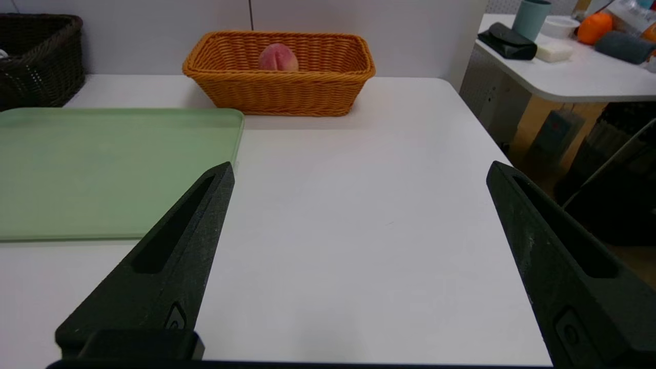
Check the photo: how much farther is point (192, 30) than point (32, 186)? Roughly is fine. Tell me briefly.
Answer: The range offset of point (192, 30) beyond point (32, 186) is 0.21 metres.
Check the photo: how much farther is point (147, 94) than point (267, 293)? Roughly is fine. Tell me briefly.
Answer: The range offset of point (147, 94) beyond point (267, 293) is 0.28 metres.
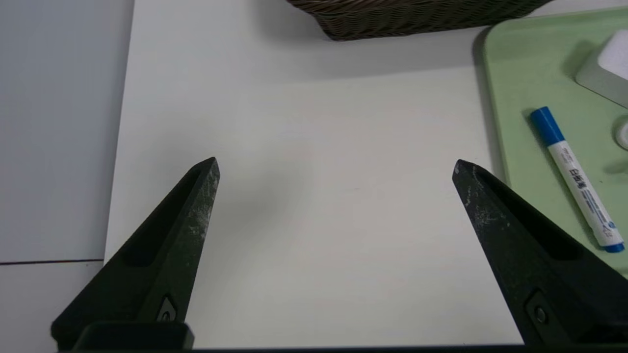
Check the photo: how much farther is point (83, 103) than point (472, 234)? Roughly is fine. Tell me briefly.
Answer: The range offset of point (83, 103) beyond point (472, 234) is 0.09 metres.
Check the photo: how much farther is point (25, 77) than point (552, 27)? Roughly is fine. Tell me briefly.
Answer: The range offset of point (25, 77) beyond point (552, 27) is 0.08 metres.
